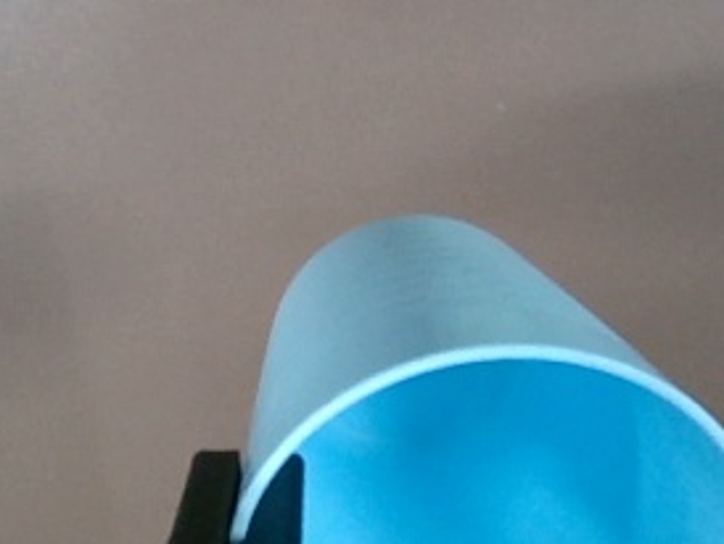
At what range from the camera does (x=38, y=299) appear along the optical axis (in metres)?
0.441

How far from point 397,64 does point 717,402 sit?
21.5 centimetres

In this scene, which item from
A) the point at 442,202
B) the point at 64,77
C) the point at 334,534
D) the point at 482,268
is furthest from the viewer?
the point at 442,202

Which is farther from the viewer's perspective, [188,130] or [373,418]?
[188,130]

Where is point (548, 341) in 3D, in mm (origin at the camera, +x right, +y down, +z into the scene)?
(24, 9, 138)

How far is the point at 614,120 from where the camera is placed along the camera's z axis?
440 mm

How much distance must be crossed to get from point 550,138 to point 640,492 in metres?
0.277

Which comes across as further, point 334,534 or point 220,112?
point 220,112

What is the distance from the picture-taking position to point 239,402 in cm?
46.3

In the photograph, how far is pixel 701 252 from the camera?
461 mm

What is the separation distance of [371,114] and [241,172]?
0.060 metres

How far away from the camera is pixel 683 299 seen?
0.467 metres

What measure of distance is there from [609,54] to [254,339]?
196mm

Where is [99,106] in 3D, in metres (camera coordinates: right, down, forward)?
(-0.110, -0.069, 0.419)

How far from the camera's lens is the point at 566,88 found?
1.425 ft

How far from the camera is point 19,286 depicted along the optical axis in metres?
0.438

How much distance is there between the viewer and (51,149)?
422 millimetres
